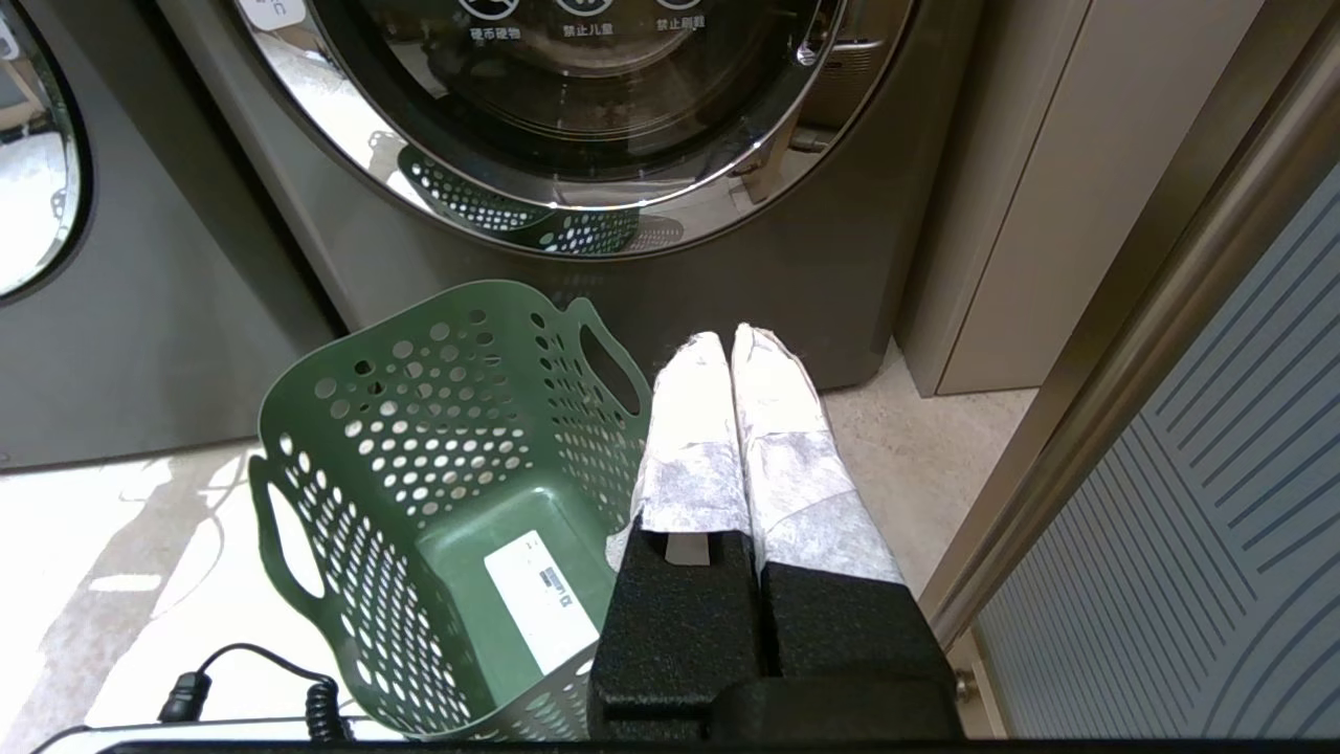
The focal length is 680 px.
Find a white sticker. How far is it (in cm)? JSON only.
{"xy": [539, 596], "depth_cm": 74.5}
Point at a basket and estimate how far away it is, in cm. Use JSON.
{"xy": [418, 440], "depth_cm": 71.6}
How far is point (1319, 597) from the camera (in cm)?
27.0
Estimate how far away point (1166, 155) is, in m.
0.617
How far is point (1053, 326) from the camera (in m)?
0.786
